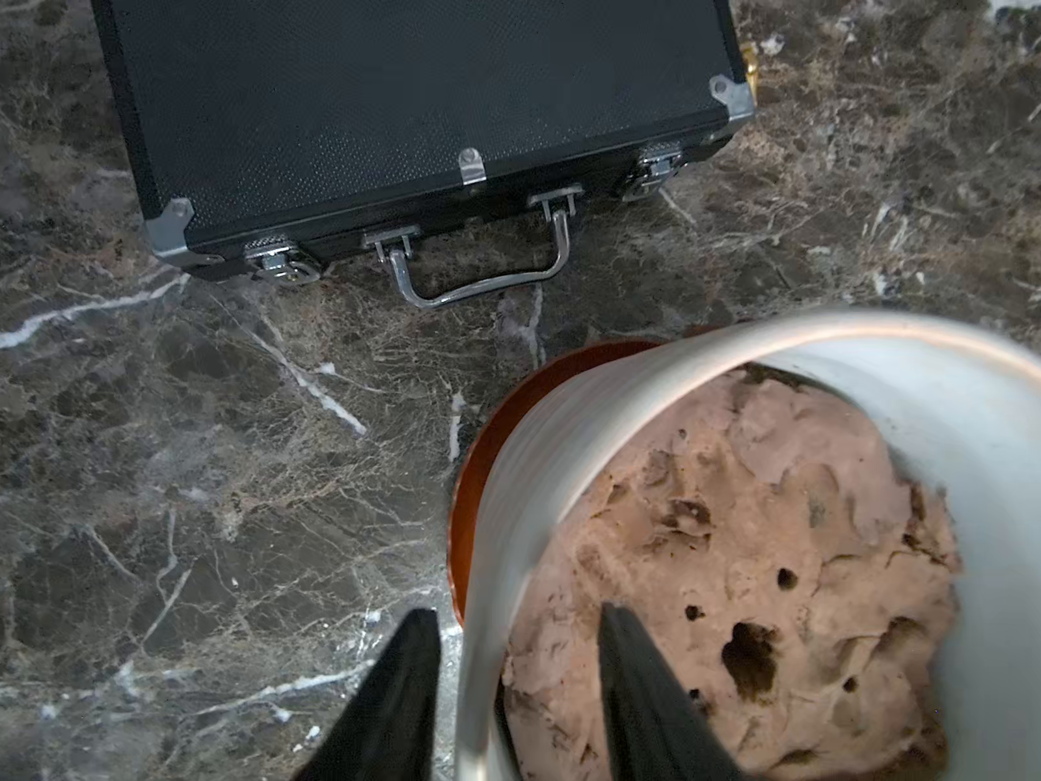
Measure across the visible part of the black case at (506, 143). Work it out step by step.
True size ~ 29.6 cm
Opposite edges: (126, 143), (723, 143)
Apparent size = 723 - 126 = 597 px
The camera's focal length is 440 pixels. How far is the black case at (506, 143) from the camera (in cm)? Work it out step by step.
Distance from the camera = focal length * true size / apparent size = 440 * 29.6 / 597 = 21.8 cm
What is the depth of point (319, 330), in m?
0.263
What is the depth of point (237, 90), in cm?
20.2
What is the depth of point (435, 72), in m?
0.210
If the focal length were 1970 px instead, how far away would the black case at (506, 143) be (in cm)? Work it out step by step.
Distance from the camera = focal length * true size / apparent size = 1970 * 29.6 / 597 = 97.7 cm
